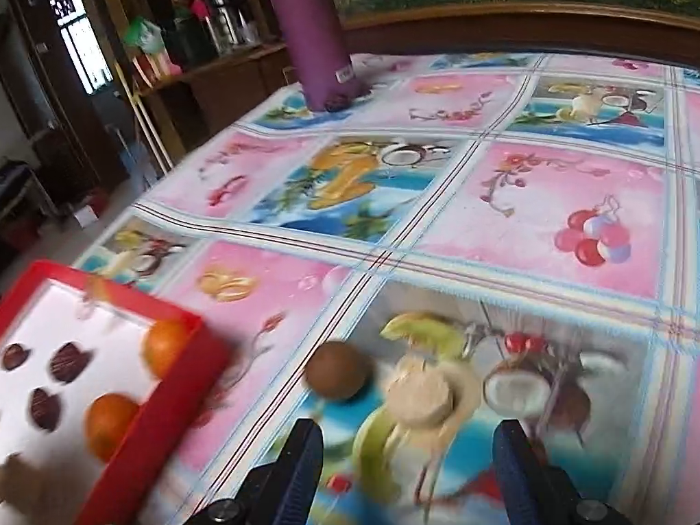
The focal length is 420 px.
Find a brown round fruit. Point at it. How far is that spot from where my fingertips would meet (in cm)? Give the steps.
Where the fingertips would meet: pixel (410, 435), depth ≈ 12.9 cm
Brown round fruit: pixel (335, 370), depth ≈ 15.0 cm
Forward = object depth − fingertip depth = 15.0 − 12.9 = 2.1 cm
Right of the fingertips ≈ -2.7 cm
Down from the fingertips ≈ -1.8 cm
Straight-line distance = √(forward² + right² + down²) = √(2.1² + (-2.7)² + (-1.8)²) = 3.9 cm
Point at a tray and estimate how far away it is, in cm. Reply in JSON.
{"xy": [186, 377], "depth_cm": 16.3}
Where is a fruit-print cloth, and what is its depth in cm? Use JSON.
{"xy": [550, 199], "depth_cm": 22.0}
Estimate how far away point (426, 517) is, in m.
0.13
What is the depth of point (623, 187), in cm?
21.6
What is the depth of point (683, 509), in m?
0.10
